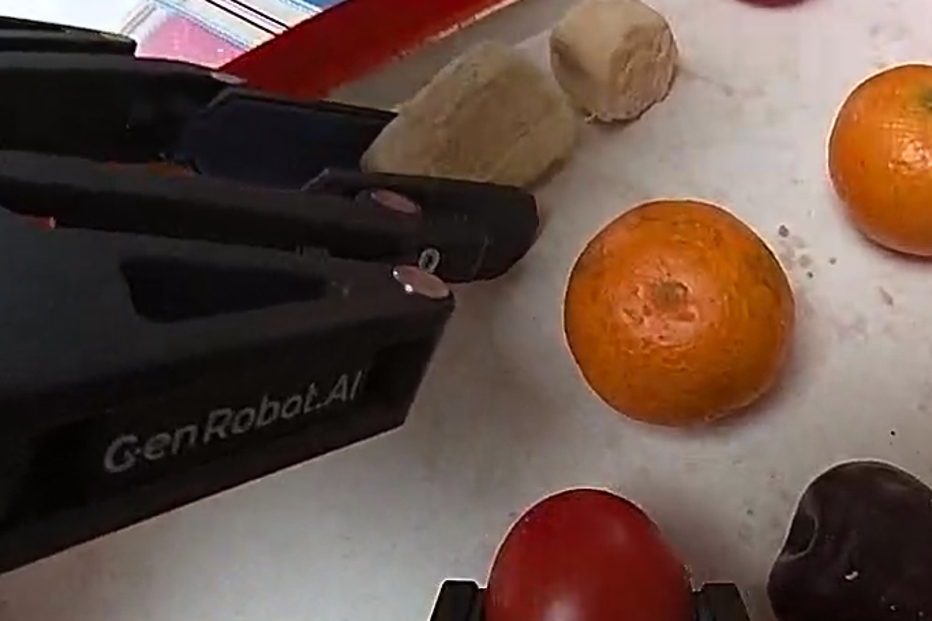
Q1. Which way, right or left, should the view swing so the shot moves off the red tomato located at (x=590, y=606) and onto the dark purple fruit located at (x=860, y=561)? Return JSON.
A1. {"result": "right"}

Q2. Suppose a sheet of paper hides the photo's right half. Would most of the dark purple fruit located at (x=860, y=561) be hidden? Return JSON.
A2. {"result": "yes"}

